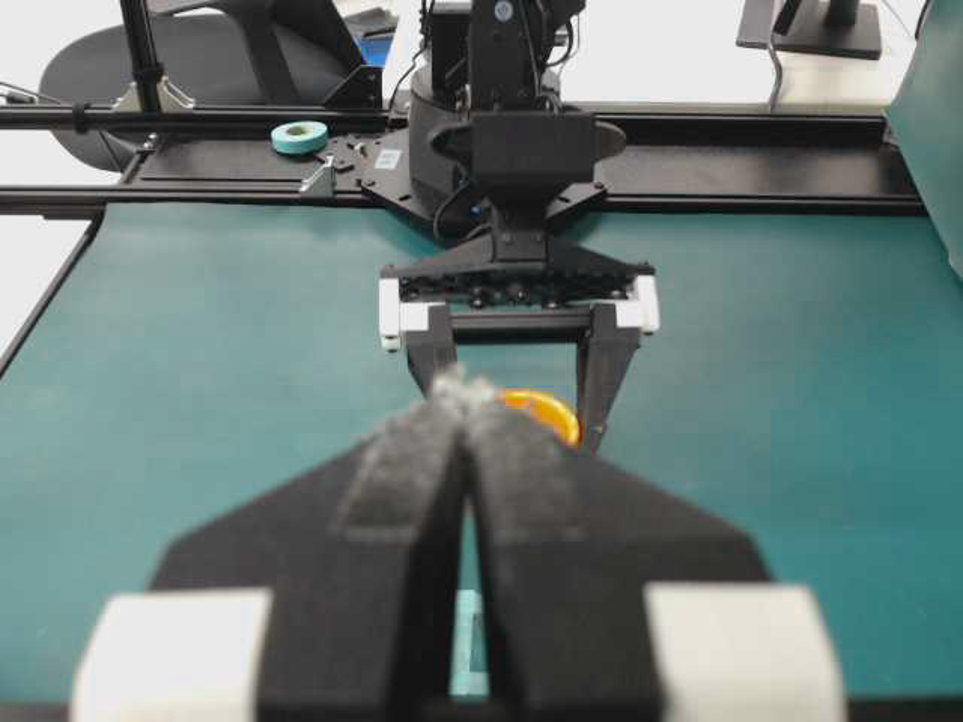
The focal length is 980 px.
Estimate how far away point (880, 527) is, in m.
0.532
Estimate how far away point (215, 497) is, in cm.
54.6
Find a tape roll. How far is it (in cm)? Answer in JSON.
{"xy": [300, 136], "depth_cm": 95.5}
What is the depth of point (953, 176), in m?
0.791
